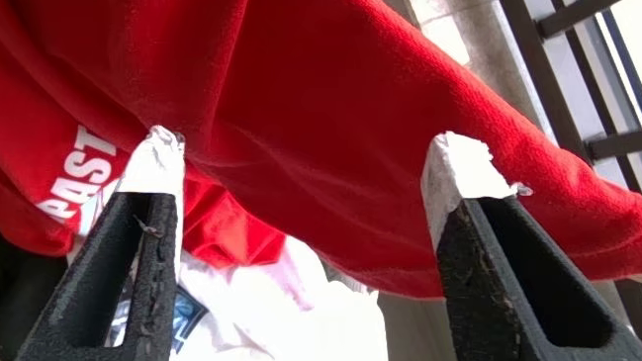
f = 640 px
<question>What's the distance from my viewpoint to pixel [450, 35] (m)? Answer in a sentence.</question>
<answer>Measured from the camera, pixel [450, 35] is 0.699 m away.</answer>
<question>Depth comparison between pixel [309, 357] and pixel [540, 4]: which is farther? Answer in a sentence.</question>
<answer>Between pixel [540, 4] and pixel [309, 357], the one that lies farther from the camera is pixel [540, 4].</answer>
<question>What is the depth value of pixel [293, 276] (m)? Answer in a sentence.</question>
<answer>The camera is separated from pixel [293, 276] by 0.539 m.</answer>
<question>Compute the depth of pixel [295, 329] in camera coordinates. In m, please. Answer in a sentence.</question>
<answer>Pixel [295, 329] appears at a camera distance of 0.530 m.</answer>
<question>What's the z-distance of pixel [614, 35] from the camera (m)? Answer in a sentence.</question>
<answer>The depth of pixel [614, 35] is 0.707 m.</answer>
